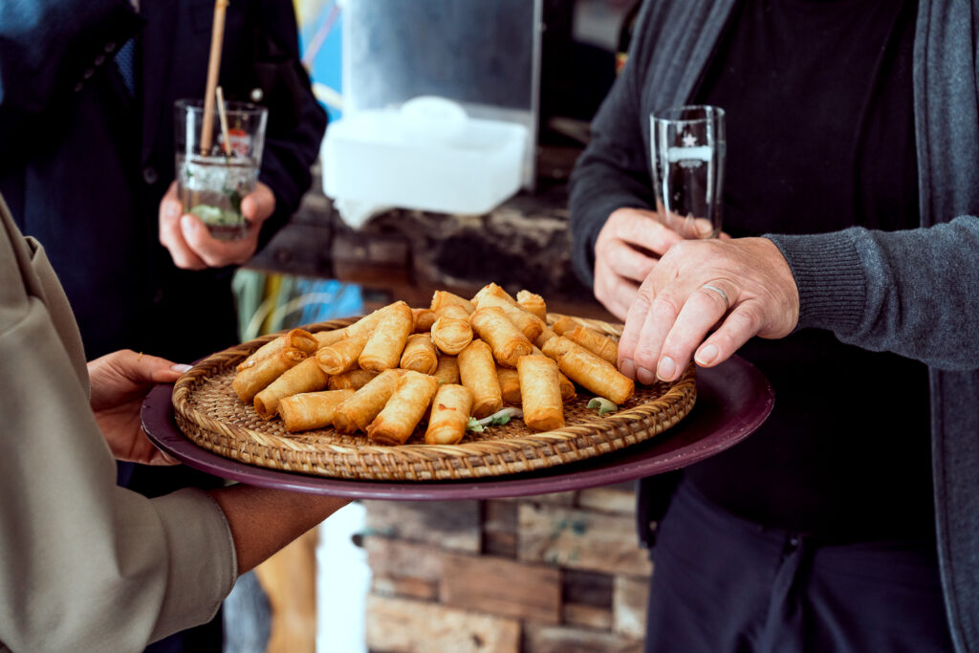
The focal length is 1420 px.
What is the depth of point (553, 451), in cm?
97.1
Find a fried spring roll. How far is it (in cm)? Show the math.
Pixel: (589, 370)
Edges: (546, 341), (630, 396)
Apparent size = √((630 - 546)² + (396 - 341)²) = 100 px
True size ≈ 7.8 cm
Depth = focal length × true size / apparent size = 1420 × 7.8 / 100 = 110.8 cm
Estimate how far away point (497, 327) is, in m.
1.126
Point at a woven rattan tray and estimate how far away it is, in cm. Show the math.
Pixel: (415, 456)
Edges: (180, 429), (678, 421)
Apparent size = √((678 - 180)² + (429 - 421)²) = 498 px
True size ≈ 34.9 cm
Depth = focal length × true size / apparent size = 1420 × 34.9 / 498 = 99.5 cm
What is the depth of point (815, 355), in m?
1.299
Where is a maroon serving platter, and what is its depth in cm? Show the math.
Pixel: (656, 454)
Edges: (157, 445), (764, 420)
Apparent size = √((764 - 157)² + (445 - 420)²) = 608 px
True size ≈ 42.7 cm
Depth = focal length × true size / apparent size = 1420 × 42.7 / 608 = 99.7 cm
